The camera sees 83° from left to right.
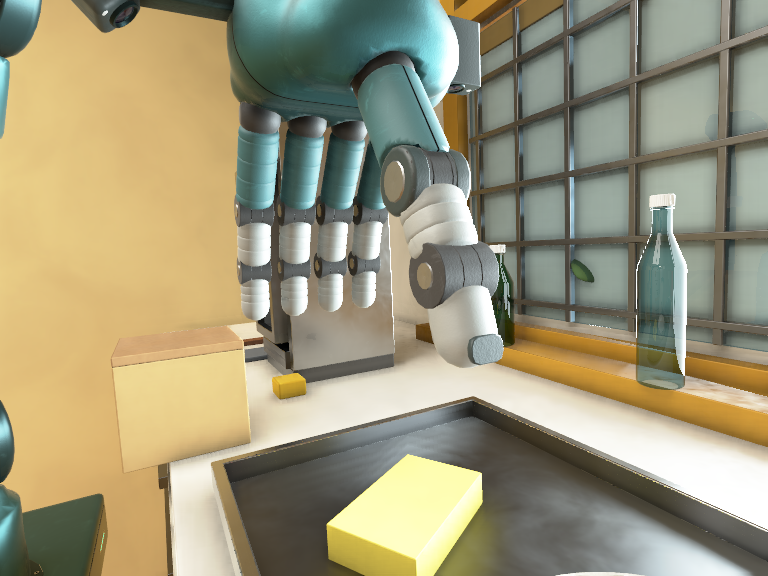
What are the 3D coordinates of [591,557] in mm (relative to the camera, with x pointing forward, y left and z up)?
(332, -159, -207)

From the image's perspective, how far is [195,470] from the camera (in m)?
0.517

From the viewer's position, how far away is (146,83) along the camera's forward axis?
1.462 m

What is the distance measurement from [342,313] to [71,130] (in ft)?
3.883

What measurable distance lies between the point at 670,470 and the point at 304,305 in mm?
457

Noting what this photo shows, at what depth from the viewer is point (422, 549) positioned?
30.6cm

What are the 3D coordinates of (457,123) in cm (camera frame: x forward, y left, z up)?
(108.7, -18.5, 41.4)

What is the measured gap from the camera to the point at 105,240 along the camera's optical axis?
1435mm

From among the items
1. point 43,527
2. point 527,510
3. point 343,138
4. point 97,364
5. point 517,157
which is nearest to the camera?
point 343,138

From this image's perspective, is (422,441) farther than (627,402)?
No

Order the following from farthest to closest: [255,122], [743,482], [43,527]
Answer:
[43,527], [743,482], [255,122]

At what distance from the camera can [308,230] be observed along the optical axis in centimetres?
24.4

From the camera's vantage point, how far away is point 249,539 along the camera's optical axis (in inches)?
14.60

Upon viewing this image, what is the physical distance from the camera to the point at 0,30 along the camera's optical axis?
348 millimetres

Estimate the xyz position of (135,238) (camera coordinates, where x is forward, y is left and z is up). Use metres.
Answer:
(1.474, 0.847, 0.169)

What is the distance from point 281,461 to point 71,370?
1294 mm

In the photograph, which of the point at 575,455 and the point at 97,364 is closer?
the point at 575,455

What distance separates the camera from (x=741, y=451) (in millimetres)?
503

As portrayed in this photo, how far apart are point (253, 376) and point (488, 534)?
0.648 metres

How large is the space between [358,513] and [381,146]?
30.9 cm

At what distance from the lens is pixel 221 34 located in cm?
156.1

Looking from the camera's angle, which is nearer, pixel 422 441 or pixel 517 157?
pixel 422 441

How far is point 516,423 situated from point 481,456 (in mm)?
74
